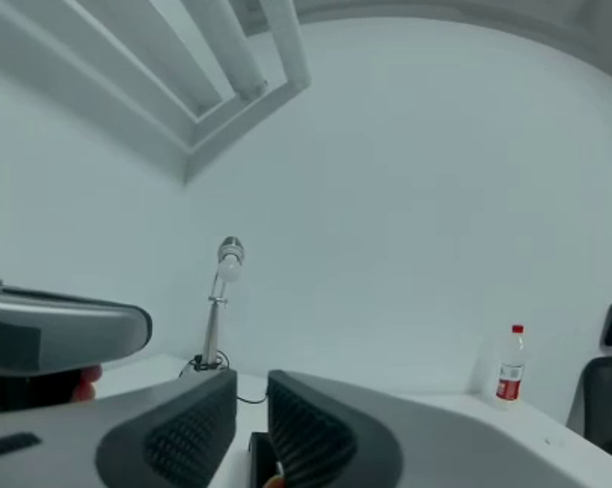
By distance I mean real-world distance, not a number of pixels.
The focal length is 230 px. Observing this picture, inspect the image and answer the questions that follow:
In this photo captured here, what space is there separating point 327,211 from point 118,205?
0.66 metres

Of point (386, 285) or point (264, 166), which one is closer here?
point (386, 285)

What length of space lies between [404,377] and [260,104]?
3.655 ft

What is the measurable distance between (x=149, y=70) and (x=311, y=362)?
120.7cm

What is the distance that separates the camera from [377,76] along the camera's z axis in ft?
2.71

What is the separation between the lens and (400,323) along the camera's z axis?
2.112ft

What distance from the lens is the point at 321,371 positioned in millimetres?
640

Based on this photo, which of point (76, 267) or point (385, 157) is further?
point (385, 157)

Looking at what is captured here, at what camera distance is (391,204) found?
0.72 meters

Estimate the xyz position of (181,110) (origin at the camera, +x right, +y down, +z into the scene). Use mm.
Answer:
(-513, -604, 824)

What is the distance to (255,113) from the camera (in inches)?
34.16

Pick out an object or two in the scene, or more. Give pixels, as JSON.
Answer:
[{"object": "box", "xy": [257, 461]}]

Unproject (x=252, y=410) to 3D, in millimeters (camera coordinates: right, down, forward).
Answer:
(-105, 383, 437)

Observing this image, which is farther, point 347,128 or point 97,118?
point 347,128

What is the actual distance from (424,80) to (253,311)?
1086mm

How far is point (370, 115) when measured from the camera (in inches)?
31.19

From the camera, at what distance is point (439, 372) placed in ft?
1.96

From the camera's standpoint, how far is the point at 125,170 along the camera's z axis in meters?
0.56
